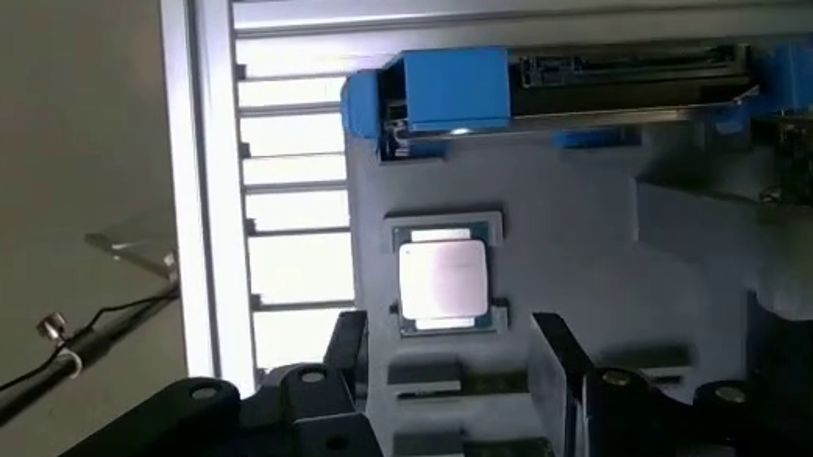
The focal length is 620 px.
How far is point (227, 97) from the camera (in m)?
0.314
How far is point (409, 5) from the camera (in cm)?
31.1
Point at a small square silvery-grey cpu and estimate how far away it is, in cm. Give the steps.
Position in the image: (440, 273)
Edge pixels: (400, 279), (486, 279)
Apparent size = 486 - 400 = 86 px
Actual size ≈ 4.1 cm
Distance = focal length × actual size / apparent size = 620 × 4.1 / 86 = 29.6 cm
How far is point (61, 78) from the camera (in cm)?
117.0
